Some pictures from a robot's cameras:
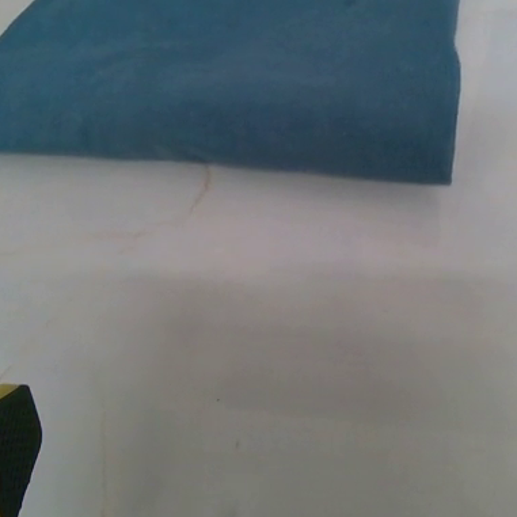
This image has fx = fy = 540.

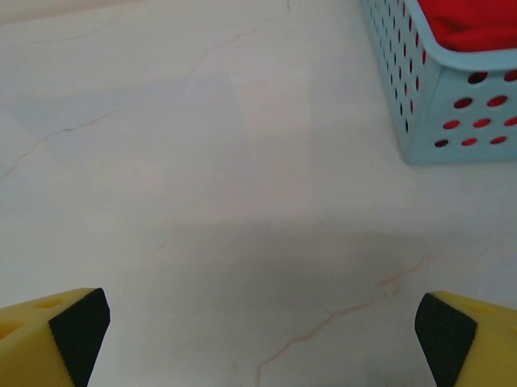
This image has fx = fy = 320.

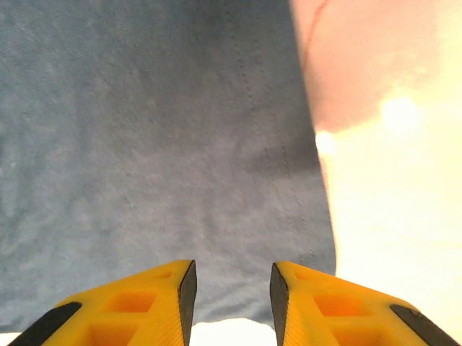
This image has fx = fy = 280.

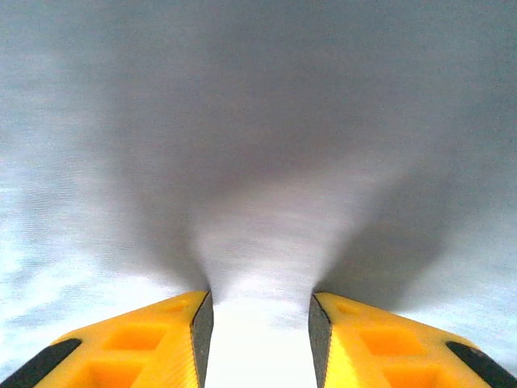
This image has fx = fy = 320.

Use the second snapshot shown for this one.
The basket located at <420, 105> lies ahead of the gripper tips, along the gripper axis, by 9.8 centimeters.
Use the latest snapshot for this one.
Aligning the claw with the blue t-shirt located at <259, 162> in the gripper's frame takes 0.1 centimeters to the left and 4.9 centimeters up.
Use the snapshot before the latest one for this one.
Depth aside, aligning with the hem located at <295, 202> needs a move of 2.8 centimeters to the right and 0.4 centimeters up.
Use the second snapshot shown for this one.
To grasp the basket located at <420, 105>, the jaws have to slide right.
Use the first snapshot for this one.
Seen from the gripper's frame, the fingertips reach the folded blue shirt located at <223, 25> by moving 3.4 centimeters to the left, 4.4 centimeters up and 18.6 centimeters forward.
